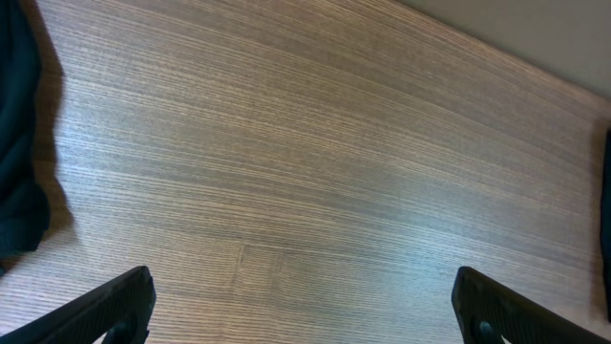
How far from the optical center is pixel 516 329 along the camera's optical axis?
2.69 inches

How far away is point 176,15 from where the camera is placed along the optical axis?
270mm

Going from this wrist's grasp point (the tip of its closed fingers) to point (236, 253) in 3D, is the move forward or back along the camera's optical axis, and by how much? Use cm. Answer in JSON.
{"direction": "forward", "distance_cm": 17.8}

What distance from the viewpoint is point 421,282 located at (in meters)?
0.33

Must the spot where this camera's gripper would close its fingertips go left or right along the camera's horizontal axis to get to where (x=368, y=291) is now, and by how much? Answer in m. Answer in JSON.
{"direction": "right", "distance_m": 0.062}

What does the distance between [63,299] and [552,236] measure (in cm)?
51.6

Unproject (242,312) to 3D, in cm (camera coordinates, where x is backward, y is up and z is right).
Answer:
(-27.2, -12.3, -5.6)

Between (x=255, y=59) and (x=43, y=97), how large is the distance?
0.17m

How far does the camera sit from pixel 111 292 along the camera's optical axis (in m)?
0.07

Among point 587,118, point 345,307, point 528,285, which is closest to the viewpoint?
point 345,307

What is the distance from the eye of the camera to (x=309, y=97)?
301mm

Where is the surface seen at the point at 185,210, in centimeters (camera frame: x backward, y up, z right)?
(-26.3, -3.2, -10.3)

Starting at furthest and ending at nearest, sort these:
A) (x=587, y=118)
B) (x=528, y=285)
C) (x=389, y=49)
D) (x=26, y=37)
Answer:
(x=587, y=118) > (x=528, y=285) > (x=389, y=49) > (x=26, y=37)

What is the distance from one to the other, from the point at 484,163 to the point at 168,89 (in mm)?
345

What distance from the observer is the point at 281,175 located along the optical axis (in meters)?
0.29

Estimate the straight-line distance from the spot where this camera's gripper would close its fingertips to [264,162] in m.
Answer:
0.20

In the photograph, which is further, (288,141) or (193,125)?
(288,141)

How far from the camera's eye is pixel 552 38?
339 mm

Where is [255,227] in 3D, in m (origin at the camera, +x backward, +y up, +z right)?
(-0.279, -0.049, -0.046)

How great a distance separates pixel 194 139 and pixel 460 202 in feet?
0.94

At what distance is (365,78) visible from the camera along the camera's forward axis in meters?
0.32

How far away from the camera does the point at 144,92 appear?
25.9 cm

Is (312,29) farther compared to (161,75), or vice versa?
(312,29)

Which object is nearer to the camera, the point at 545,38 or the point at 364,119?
the point at 364,119

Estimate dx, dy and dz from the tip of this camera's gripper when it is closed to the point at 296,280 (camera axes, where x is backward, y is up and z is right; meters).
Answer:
(-0.192, -0.066, -0.008)

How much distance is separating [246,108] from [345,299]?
20.4cm

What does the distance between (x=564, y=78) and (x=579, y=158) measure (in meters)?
0.11
